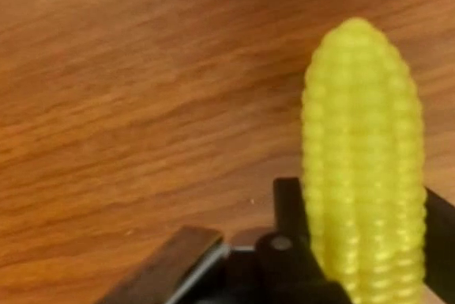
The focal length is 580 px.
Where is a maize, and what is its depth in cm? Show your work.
Location: (361, 123)
Opposite edges: (302, 180), (423, 180)
Size in the image = 423 - 302 = 121 px
Actual size ≈ 3.0 cm
Depth = focal length * actual size / size in the image = 580 * 3.0 / 121 = 14.4 cm
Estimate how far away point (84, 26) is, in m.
0.18
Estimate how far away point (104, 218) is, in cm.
21.4
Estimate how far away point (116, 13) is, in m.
0.18
